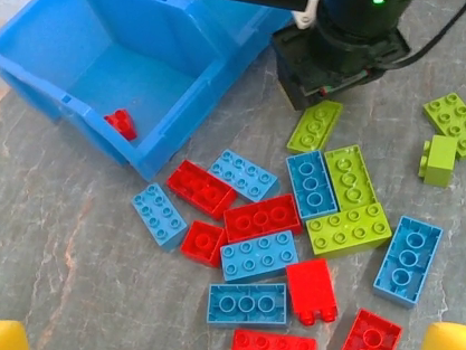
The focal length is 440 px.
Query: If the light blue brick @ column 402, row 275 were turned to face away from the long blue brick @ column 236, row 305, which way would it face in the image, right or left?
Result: right
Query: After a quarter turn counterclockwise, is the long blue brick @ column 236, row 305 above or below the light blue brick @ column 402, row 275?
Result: below
